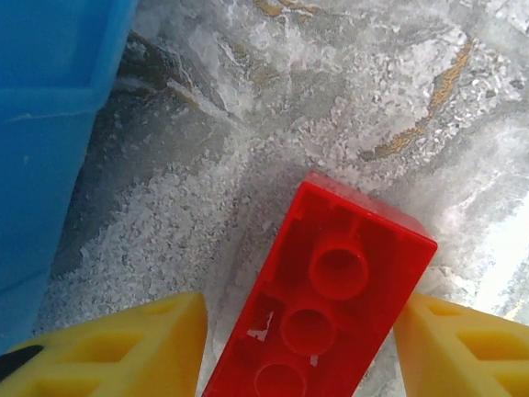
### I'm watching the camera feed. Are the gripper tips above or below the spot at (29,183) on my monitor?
The gripper tips appear below the spot at (29,183) in the camera image.

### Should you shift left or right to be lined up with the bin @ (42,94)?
Left, as far as I can tell.

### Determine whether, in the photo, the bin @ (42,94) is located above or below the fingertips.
In the photo, the bin @ (42,94) is above the fingertips.

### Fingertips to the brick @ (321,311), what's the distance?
1.4 cm in a straight line.

